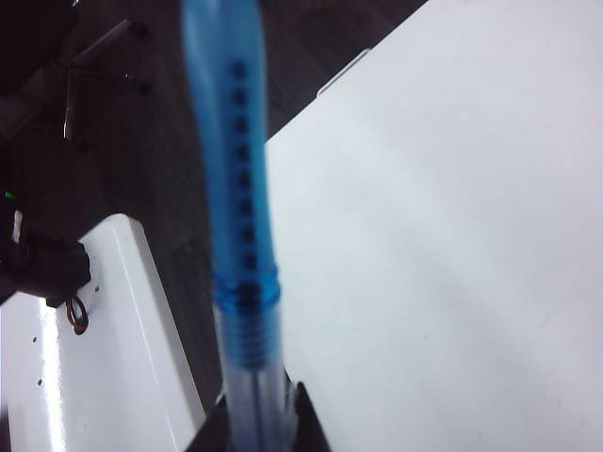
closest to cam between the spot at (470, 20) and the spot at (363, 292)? spot at (363, 292)
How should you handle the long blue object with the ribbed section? Hold it with a gentle, steady grip so that it isn't crushed and doesn't slip.
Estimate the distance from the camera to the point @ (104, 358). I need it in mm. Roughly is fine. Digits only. 422
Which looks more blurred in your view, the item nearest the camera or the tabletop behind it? The item nearest the camera
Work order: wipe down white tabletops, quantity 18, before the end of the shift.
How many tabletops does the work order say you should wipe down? The work order says to wipe down 18 tabletops.
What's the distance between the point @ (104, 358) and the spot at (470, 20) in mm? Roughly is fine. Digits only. 513
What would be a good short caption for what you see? Blue tube-shaped object above a white surface
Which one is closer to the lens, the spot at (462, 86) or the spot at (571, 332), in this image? spot at (571, 332)
